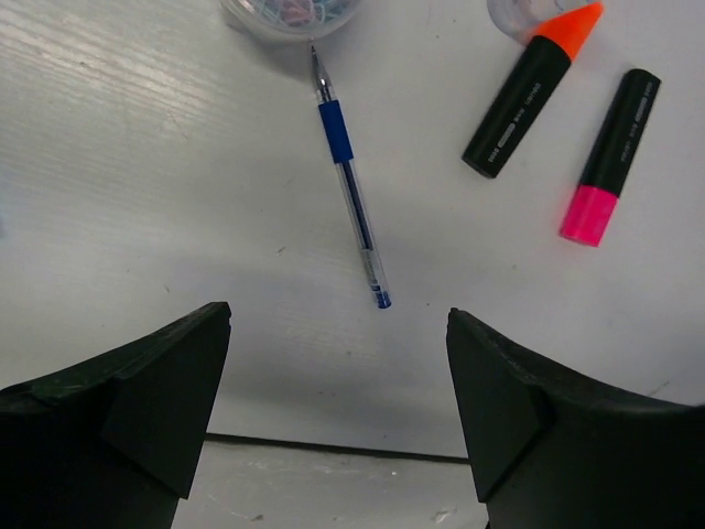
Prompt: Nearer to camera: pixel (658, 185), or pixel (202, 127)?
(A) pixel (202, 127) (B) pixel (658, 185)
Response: A

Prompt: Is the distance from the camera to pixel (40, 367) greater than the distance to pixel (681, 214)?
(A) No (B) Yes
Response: A

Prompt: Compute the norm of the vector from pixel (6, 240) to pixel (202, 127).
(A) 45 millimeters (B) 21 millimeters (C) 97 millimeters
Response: C

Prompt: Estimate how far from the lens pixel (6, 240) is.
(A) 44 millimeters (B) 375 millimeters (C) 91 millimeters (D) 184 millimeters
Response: D

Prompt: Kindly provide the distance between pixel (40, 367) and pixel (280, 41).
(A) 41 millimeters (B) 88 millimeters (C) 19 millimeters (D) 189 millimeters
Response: D

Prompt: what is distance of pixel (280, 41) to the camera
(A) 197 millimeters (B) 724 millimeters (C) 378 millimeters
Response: A

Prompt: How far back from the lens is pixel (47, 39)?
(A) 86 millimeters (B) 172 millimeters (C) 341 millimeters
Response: B

